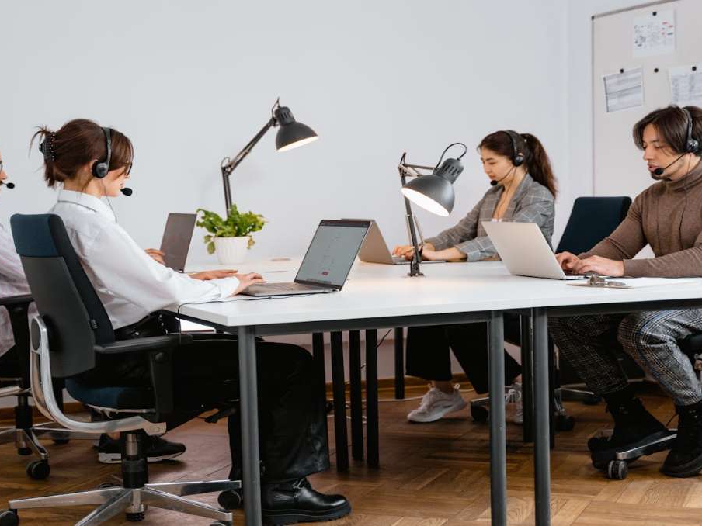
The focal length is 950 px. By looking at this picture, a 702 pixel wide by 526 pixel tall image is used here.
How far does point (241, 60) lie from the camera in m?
4.72

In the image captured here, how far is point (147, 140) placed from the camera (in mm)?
4573

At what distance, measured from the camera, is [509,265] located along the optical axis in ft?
10.2

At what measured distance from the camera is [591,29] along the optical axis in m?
4.92

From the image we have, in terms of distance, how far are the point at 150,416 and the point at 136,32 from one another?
8.63 ft

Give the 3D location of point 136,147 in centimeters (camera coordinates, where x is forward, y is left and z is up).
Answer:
(454, 103, 55)

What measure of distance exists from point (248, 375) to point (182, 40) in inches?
112

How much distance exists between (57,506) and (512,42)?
3.47 meters

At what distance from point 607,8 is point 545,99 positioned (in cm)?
61

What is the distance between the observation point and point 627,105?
4.72 meters

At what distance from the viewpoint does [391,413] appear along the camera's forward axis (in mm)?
4342

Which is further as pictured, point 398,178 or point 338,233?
point 398,178

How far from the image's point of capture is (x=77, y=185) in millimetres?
2585

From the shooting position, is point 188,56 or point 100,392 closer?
point 100,392

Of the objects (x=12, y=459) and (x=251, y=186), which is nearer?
(x=12, y=459)

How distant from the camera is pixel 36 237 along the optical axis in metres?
2.35

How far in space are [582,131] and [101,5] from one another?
2549 millimetres

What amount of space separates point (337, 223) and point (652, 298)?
906mm

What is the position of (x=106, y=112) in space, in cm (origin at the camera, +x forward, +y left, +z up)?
(449, 116, 72)

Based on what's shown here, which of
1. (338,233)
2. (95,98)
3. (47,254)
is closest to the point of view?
(47,254)

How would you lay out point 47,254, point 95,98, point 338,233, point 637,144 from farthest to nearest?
point 95,98
point 637,144
point 338,233
point 47,254

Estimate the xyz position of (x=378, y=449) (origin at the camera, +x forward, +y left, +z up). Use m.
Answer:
(3.55, -0.10, -0.70)

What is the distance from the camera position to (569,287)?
8.78 feet
